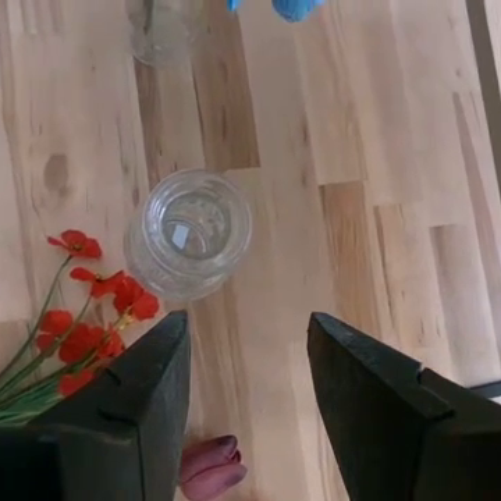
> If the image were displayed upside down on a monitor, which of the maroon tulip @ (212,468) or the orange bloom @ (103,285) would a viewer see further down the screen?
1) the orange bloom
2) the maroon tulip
1
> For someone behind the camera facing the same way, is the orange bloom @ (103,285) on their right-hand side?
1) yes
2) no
2
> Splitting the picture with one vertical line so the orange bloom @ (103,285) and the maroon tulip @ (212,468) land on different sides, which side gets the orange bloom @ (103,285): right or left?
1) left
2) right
1
